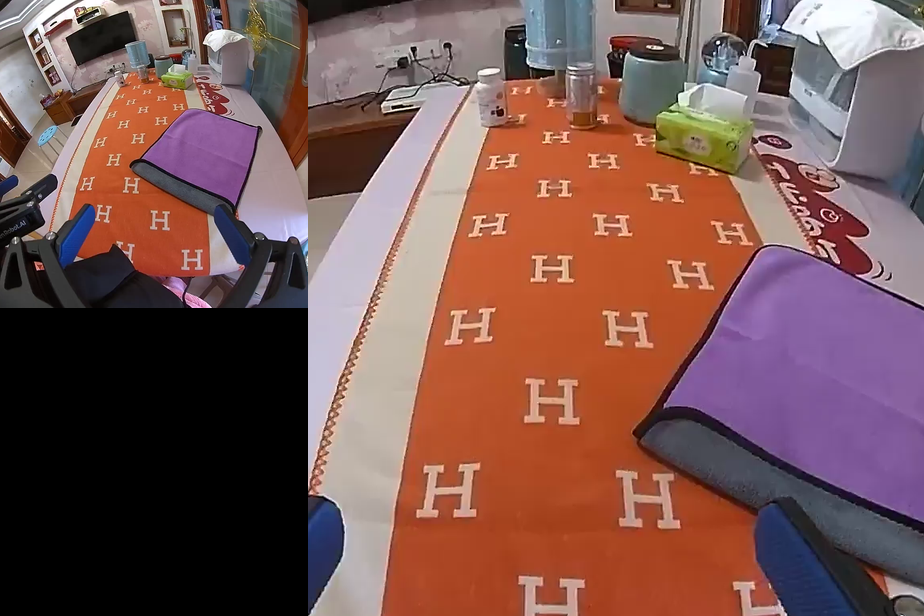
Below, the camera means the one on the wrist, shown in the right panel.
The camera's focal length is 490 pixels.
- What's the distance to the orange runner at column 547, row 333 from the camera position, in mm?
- 455 mm.
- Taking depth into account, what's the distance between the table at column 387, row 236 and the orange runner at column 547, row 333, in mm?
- 268 mm.
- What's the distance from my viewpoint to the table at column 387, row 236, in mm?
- 562 mm.
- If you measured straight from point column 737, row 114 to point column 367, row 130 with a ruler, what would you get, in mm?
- 1792 mm.
